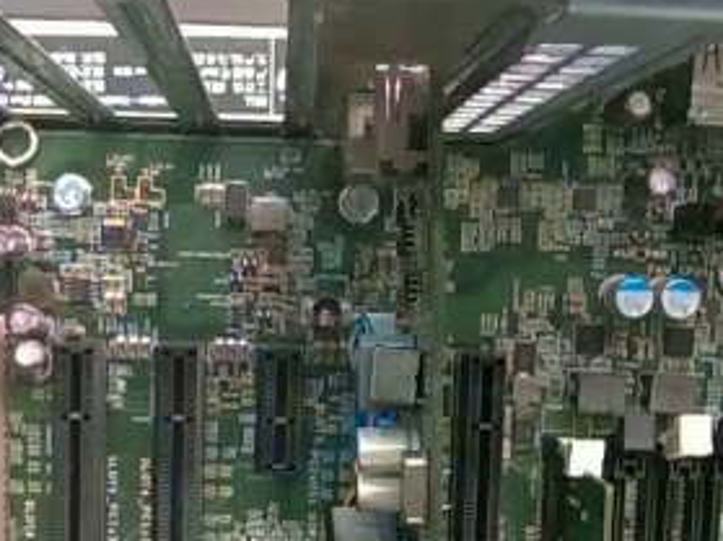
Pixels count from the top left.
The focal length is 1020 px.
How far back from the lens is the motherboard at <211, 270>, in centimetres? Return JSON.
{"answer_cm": 20.9}
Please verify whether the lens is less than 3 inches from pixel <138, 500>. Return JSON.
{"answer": false}
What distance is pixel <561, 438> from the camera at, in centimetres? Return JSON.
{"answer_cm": 21.0}
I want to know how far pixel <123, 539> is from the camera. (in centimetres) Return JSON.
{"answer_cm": 20.7}
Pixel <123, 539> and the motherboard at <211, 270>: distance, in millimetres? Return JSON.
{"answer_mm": 59}
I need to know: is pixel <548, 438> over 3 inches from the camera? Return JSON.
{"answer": true}
